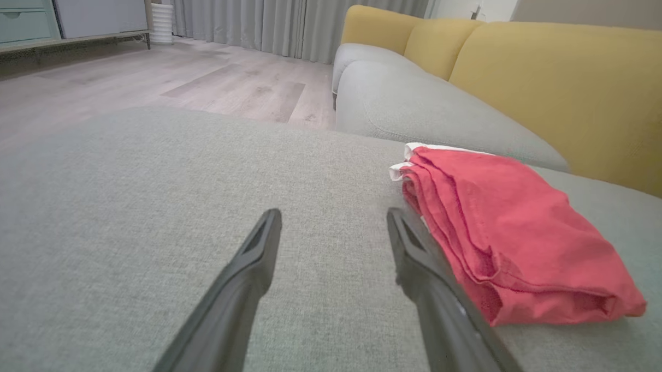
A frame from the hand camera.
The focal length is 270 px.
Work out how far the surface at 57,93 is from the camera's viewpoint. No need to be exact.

127 centimetres.

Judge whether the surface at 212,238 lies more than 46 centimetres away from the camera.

No.

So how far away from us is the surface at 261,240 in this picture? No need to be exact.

9 centimetres.

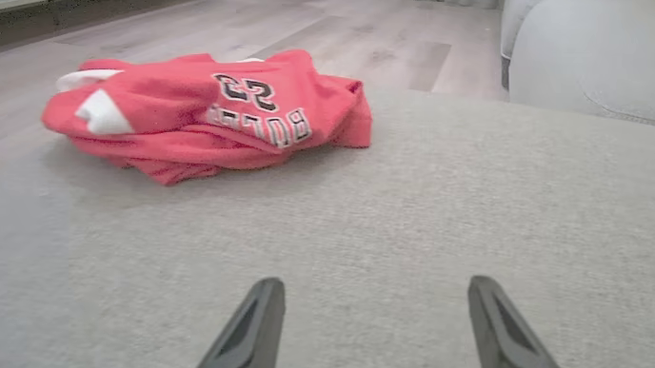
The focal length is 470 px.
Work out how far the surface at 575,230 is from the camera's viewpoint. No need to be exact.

23 centimetres.

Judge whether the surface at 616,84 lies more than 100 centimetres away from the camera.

No.

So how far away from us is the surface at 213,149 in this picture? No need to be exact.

27 centimetres.

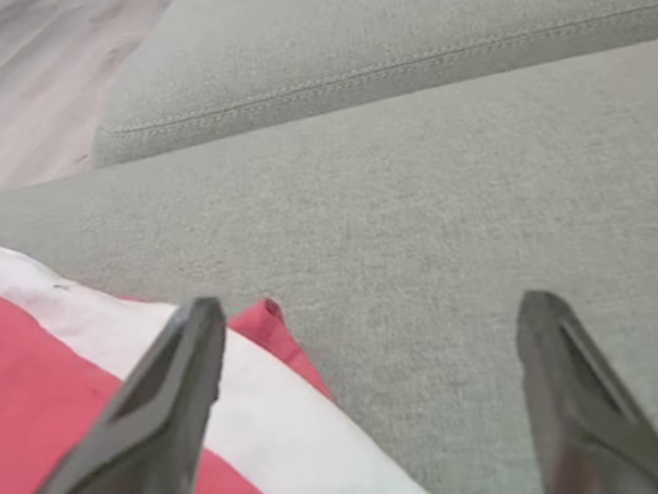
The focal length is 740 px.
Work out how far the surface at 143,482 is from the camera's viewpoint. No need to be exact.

8 centimetres.

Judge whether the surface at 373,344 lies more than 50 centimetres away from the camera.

No.

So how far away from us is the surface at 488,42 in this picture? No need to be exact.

51 centimetres.

